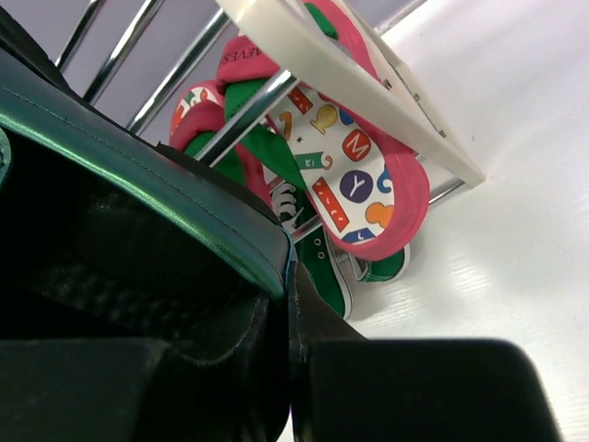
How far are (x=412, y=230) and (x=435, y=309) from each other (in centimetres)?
23.5

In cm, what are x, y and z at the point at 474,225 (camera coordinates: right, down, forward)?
(20.8, 0.6, 44.3)

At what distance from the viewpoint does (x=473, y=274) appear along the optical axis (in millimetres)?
439

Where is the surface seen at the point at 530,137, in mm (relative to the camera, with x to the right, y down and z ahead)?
(256, -91, 415)

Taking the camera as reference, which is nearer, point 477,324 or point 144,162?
point 144,162

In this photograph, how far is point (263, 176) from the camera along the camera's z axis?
37.6cm

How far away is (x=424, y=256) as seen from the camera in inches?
18.68

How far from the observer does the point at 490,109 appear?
44.1 centimetres

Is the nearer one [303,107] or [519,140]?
[303,107]

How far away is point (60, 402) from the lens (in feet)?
0.102

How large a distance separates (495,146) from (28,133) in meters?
0.456

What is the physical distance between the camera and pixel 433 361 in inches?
1.30

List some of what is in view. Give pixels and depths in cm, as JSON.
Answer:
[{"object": "raised loafer", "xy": [129, 181], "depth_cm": 10.0}, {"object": "silver rods", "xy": [186, 65], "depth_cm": 21.3}, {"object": "green sneakers", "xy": [329, 269], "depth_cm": 47.9}, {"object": "flip-flops", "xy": [358, 181], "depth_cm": 27.9}]

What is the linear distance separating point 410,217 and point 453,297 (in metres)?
0.235

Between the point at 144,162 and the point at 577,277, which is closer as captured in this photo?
the point at 144,162

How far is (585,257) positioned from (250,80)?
0.364 metres

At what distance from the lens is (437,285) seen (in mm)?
463

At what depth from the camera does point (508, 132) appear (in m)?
0.429
